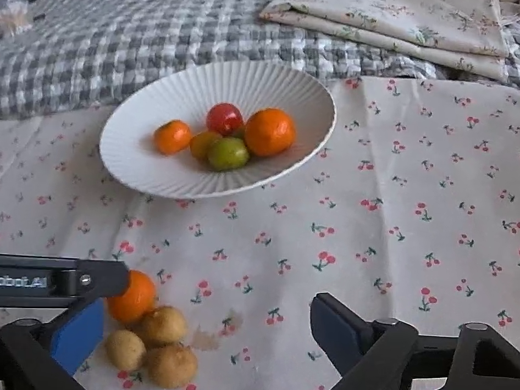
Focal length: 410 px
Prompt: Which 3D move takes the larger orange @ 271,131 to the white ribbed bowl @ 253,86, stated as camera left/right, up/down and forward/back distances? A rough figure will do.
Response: left by 0 cm, then up by 7 cm, then forward by 10 cm

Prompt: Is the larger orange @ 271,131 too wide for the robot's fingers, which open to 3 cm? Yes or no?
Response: yes

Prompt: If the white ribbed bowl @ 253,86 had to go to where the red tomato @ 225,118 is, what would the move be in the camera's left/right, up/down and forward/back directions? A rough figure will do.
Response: left by 3 cm, then down by 5 cm, then back by 5 cm

